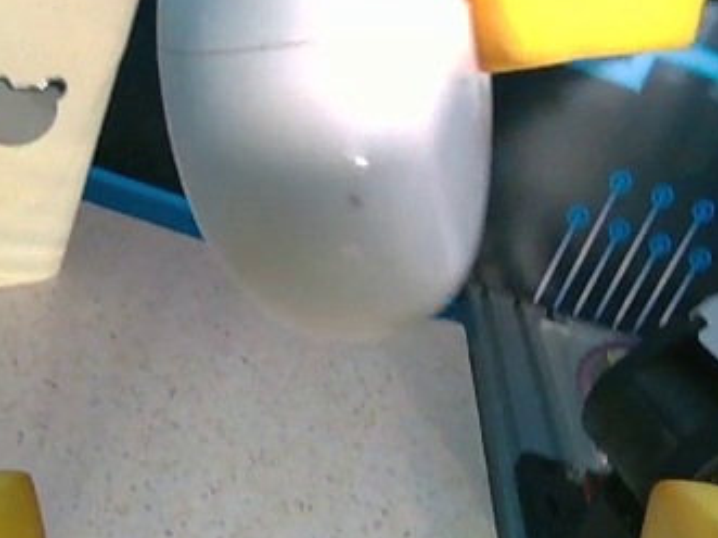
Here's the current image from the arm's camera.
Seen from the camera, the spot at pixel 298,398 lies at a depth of fifty centimetres.
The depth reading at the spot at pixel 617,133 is sixty-five centimetres.
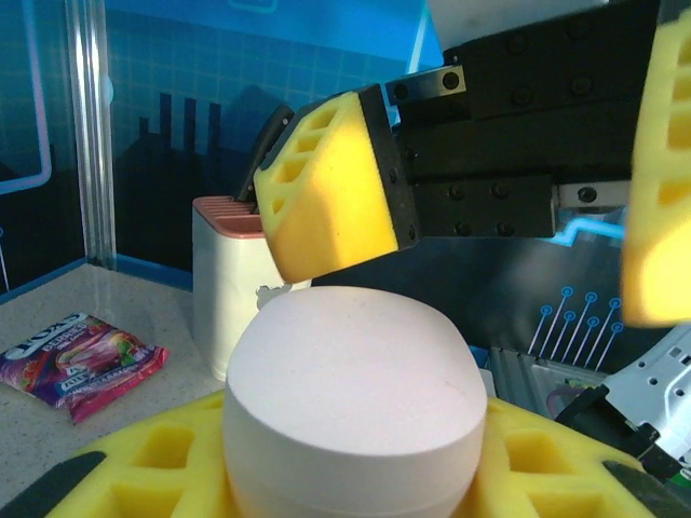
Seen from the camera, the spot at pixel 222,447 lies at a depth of six centimetres.
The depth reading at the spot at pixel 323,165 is twelve centimetres.
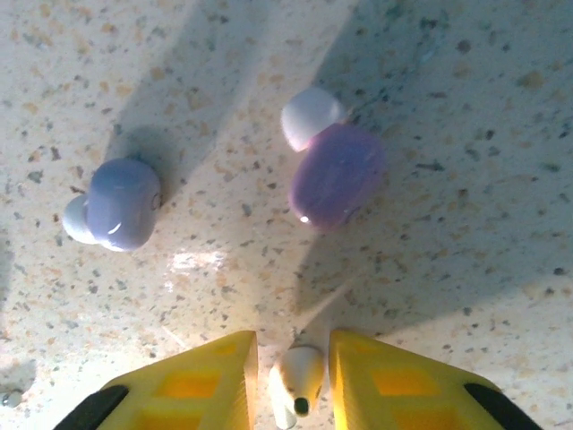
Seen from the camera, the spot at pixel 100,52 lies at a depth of eight centimetres.
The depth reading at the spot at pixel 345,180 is six centimetres.
